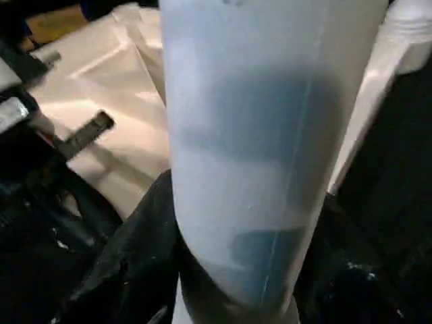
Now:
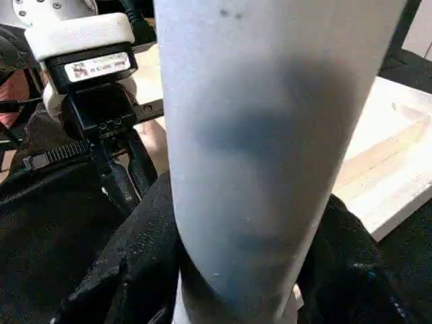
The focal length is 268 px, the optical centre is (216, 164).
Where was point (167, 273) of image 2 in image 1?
on the gripper
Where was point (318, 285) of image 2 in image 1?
on the gripper
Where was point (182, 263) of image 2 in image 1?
on the gripper
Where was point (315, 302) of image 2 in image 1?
on the gripper
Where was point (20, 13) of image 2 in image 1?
out of view
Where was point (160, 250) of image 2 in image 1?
on the gripper
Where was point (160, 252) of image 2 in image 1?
on the gripper
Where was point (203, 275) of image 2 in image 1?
on the gripper
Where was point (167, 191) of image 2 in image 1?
on the gripper
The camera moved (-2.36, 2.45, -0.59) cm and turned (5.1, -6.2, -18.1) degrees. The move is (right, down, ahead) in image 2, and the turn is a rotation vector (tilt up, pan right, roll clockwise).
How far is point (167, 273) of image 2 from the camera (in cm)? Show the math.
In image 1: it moves with the camera, so can't triangulate
Depth by eye ≈ 6.2 cm
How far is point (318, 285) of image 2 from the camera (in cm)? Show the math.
In image 1: it moves with the camera, so can't triangulate
Depth by eye ≈ 6.6 cm
